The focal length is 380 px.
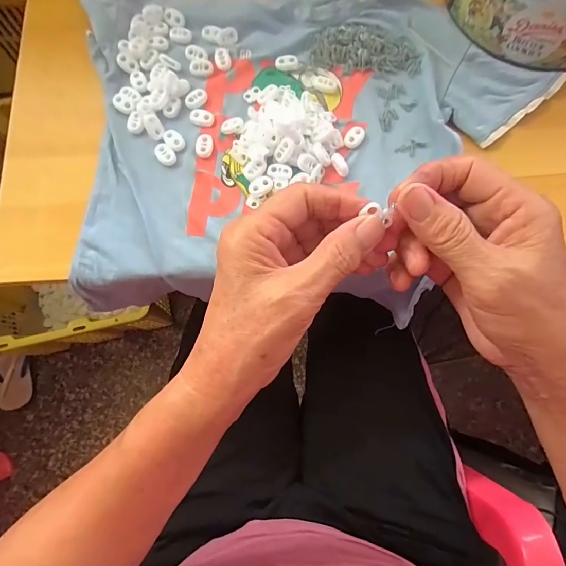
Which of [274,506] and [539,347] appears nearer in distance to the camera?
[539,347]

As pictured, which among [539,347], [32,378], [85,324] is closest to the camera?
[539,347]

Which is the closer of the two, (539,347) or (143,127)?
(539,347)

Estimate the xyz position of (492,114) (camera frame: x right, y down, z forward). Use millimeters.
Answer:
(197, -159, 356)

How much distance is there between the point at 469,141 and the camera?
13.72 inches

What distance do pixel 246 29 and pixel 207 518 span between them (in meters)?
0.484

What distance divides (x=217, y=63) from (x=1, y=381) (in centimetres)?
80.7

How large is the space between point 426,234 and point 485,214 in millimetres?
37

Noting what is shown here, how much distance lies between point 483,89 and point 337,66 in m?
0.142

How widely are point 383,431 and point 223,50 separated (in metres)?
0.418

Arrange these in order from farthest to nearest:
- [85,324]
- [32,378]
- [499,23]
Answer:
[32,378]
[85,324]
[499,23]

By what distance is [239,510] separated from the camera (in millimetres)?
371

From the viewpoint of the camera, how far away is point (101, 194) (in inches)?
13.25

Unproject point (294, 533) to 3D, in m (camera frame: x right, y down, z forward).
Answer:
(0.011, 0.230, 0.346)

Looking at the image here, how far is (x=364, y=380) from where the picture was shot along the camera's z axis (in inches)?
16.35

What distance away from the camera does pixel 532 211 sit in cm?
18.8

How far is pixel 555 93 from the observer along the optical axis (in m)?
0.360

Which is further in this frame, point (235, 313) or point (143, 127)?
point (143, 127)

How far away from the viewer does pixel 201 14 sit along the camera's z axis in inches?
14.92

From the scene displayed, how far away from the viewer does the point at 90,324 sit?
0.609 meters

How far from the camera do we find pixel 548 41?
0.341 m

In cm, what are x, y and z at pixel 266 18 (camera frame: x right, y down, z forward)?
(-1.7, -26.4, 37.7)
